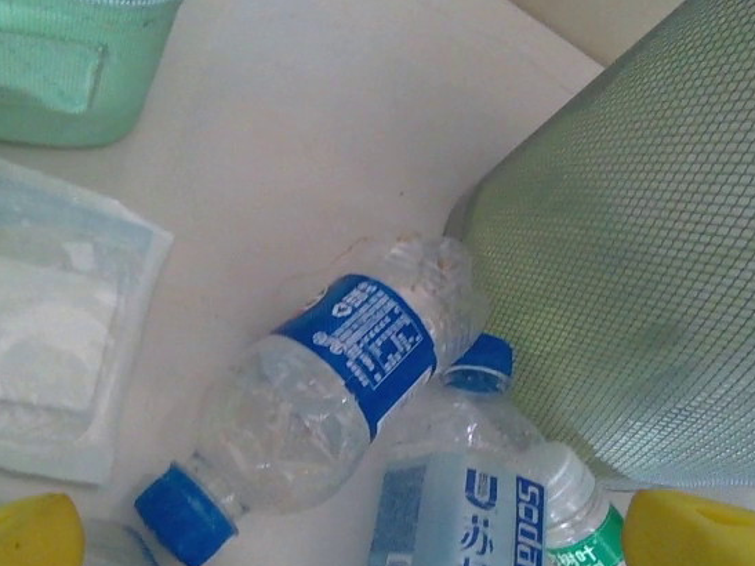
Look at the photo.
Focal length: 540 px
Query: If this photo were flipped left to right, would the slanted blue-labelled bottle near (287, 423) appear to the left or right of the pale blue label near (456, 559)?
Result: Right
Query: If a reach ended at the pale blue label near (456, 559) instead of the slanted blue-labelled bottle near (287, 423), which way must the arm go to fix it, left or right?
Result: Left
